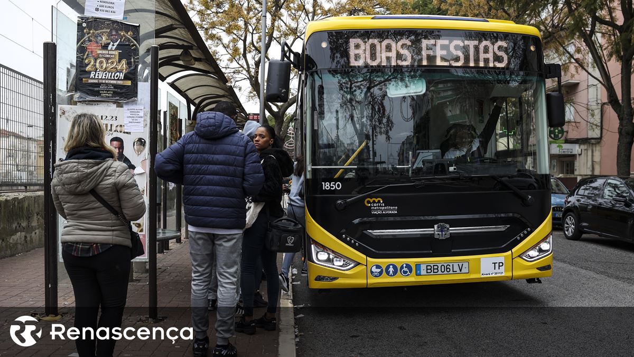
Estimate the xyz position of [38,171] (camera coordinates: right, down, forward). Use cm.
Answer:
(-518, -13, 1040)

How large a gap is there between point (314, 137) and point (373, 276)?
1555 millimetres

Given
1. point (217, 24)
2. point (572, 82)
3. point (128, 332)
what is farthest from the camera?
point (572, 82)

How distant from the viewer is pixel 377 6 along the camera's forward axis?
84.7ft

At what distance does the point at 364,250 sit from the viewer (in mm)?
5707

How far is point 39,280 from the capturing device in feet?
23.6

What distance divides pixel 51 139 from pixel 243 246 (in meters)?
2.15

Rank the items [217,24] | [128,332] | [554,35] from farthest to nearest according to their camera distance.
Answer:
1. [217,24]
2. [554,35]
3. [128,332]

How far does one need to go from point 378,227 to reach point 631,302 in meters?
3.25

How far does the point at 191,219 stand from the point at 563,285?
5.57m

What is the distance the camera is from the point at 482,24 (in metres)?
6.22

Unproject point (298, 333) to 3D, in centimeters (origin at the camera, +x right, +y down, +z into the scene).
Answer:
(-18, 150, 537)

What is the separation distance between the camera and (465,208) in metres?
5.83

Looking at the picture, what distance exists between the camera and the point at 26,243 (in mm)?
9750

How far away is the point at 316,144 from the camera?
5.80 m

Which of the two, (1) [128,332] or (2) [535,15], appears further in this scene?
(2) [535,15]

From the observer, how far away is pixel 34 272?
25.7 ft

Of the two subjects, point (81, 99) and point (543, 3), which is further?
point (543, 3)

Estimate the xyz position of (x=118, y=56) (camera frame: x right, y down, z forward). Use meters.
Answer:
(-2.01, -1.23, 5.66)

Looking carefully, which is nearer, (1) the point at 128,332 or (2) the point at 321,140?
(1) the point at 128,332

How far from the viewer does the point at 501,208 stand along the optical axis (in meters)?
5.91

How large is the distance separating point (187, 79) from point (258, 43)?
15.7 m

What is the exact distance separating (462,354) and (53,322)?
3.67 metres
